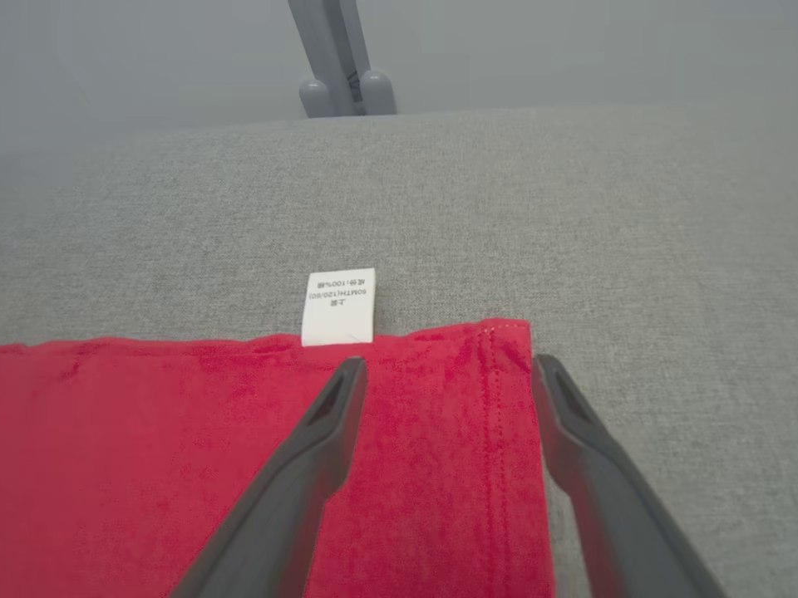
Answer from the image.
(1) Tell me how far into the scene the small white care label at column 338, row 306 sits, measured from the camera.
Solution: 14.8cm
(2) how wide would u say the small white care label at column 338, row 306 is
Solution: 2.5cm
